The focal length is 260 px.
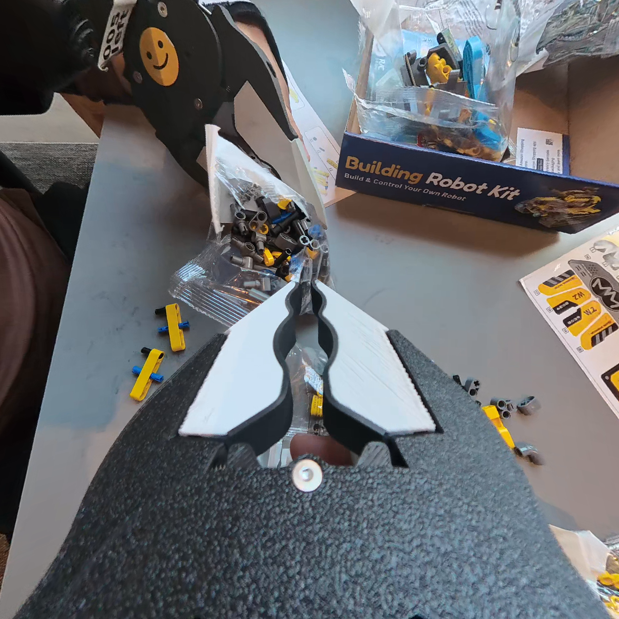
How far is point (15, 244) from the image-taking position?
0.274 meters

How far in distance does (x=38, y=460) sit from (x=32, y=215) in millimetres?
323

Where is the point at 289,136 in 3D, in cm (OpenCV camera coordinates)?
(-1.3, -11.1, 16.7)

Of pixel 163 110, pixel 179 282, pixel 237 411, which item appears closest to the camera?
pixel 237 411

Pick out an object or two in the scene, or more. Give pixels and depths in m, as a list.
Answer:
- booklet (315,151): 0.258 m
- grey table (418,284): 0.232 m
- blue kit box (435,181): 0.213 m
- sticker sheet (583,301): 0.231 m

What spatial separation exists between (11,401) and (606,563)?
51.3 centimetres

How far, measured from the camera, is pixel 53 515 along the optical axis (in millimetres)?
186

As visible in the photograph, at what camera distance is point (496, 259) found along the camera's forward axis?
0.782 feet

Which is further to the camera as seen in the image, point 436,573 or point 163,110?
point 163,110

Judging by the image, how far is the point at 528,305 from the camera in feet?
0.752

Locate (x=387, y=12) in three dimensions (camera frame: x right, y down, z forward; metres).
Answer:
(0.060, -0.229, 0.200)

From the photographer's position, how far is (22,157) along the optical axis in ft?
3.349

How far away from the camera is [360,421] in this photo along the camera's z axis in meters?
0.066

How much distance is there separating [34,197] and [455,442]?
562mm

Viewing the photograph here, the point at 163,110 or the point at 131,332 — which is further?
the point at 131,332

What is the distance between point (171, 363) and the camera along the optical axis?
212 mm

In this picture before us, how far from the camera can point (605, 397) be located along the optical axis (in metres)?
0.213

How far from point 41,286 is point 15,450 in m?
0.175
